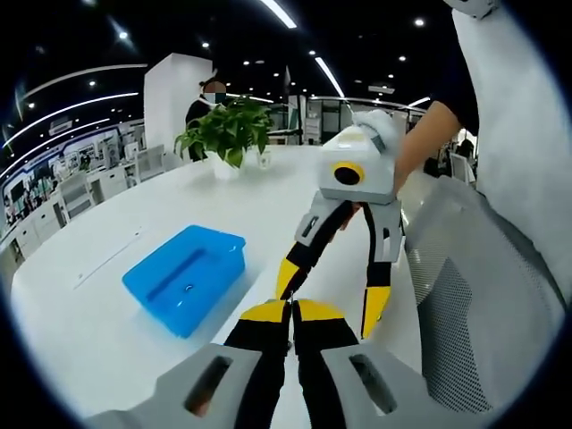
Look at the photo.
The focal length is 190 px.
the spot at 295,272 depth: 180 millimetres.
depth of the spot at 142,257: 286 millimetres.
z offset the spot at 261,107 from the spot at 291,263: 470 millimetres.
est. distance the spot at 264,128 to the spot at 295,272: 607 millimetres.
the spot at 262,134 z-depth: 653 millimetres.
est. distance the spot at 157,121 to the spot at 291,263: 3667 millimetres.
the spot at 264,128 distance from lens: 645 millimetres.
